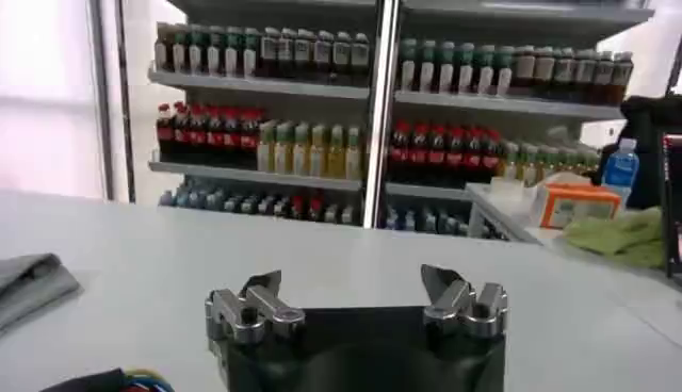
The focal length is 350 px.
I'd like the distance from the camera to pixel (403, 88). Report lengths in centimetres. 133.8 cm
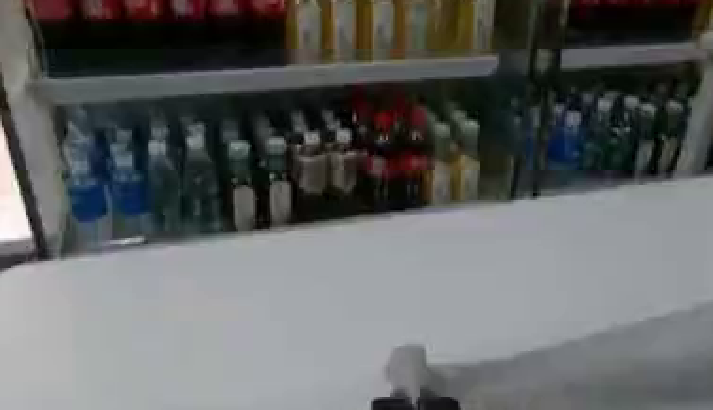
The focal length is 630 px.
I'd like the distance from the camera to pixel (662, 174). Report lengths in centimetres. 156.8 cm
